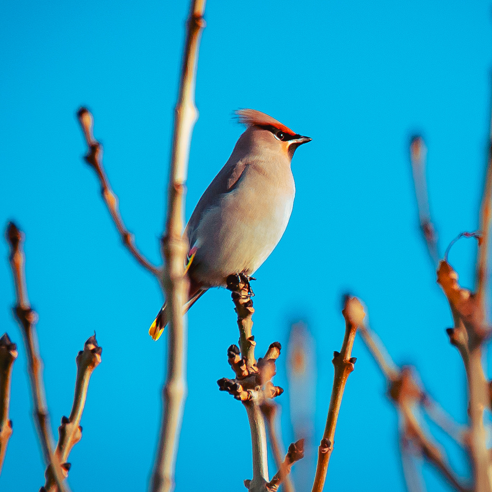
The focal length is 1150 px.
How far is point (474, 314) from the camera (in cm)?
78.3
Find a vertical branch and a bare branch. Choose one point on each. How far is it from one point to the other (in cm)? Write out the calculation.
Vertical branch: at (423, 195), depth ~ 88.4 cm
Bare branch: at (106, 189), depth ~ 84.5 cm
Difference in the image plane ~ 23.7 cm
Depth difference = 88.4 - 84.5 = 3.9 cm
Straight-line distance = sqrt(difference in the image plane**2 + depth difference**2) = sqrt(23.7**2 + 3.9**2) = 24.0 cm
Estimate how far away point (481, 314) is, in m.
0.782
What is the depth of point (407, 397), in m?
0.781
